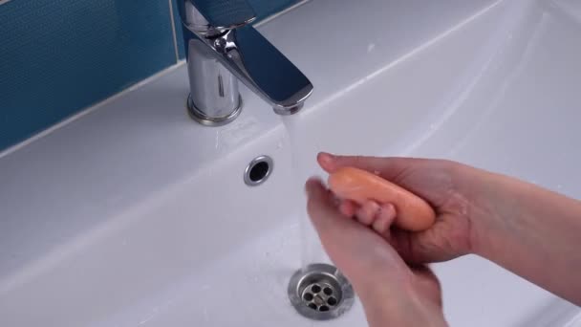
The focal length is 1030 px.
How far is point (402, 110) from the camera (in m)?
1.048
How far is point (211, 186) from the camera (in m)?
0.930
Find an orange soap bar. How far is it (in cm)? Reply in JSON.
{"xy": [382, 195], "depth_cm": 84.4}
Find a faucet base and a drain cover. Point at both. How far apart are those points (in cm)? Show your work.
Faucet base: pixel (209, 119), depth ≈ 95.3 cm
Drain cover: pixel (320, 292), depth ≈ 99.2 cm
Offset in the image plane ≈ 19.4 cm
Depth offset = 99.2 - 95.3 = 3.9 cm
Distance = √(offset in the image plane² + depth offset²) = √(19.4² + 3.9²) = 19.8 cm
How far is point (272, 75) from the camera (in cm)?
85.3
